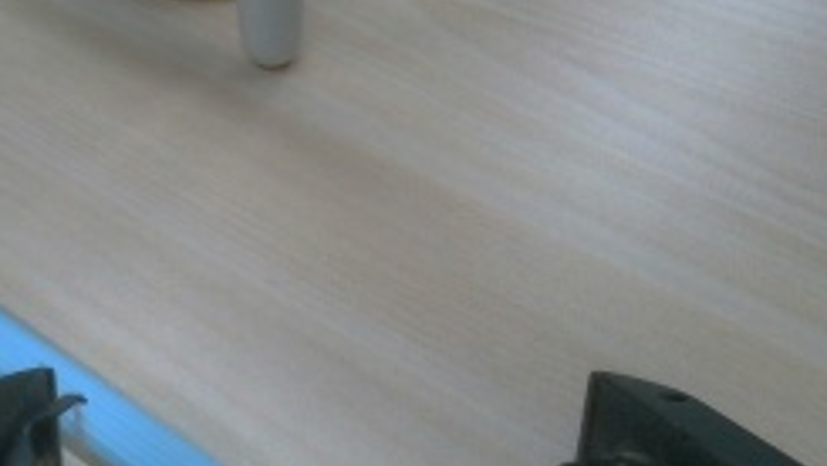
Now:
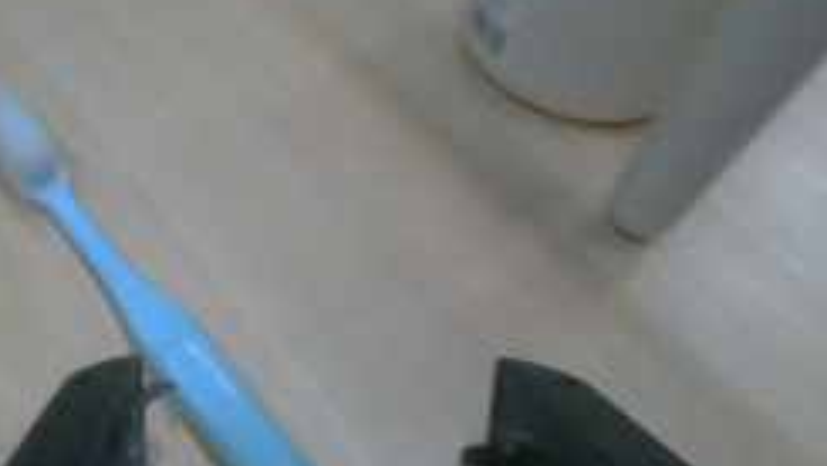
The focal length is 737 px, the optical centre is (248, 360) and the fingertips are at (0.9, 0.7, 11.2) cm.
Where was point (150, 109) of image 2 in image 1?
out of view
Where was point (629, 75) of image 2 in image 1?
out of view
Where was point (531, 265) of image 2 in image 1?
[189, 112]
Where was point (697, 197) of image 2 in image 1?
[301, 11]
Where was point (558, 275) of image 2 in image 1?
[215, 114]
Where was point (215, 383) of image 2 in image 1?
out of view
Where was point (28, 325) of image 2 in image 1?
out of view
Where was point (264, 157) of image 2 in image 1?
out of view
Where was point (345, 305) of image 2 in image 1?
[29, 186]
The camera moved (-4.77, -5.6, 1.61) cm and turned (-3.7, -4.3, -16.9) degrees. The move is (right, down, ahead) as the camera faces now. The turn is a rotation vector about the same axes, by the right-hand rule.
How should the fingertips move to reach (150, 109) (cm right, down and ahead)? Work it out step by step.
Match in image 1: out of view, so can't triangulate
Depth ≈ 19.8 cm
Right of the camera = (x - centre x) · depth / focal length = (150 - 248) · 19.8 / 737 = -2.6 cm
Down from the camera = (y - centre y) · depth / focal length = (109 - 360) · 19.8 / 737 = -6.7 cm
Offset = (right, down, depth) - fingertips = (-2.6, -6.7, 19.8) - (0.9, 0.7, 11.2) = (-3.5, -7.4, 8.6) cm
If I closed now, would that point be between the fingertips? no
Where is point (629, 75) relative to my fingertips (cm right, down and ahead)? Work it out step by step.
Match in image 1: out of view, so can't triangulate
Depth ≈ 18.0 cm
Right of the camera = (x - centre x) · depth / focal length = (629 - 248) · 18.0 / 737 = 9.3 cm
Down from the camera = (y - centre y) · depth / focal length = (75 - 360) · 18.0 / 737 = -7.0 cm
Offset = (right, down, depth) - fingertips = (9.3, -7.0, 18.0) - (0.9, 0.7, 11.2) = (8.4, -7.7, 6.8) cm
If I closed now, would that point be between the fingertips? no
